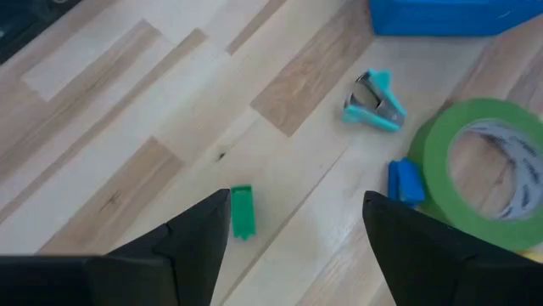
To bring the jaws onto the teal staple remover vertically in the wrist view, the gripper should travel 1.6 cm up.
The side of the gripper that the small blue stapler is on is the right.
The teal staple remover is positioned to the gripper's right.
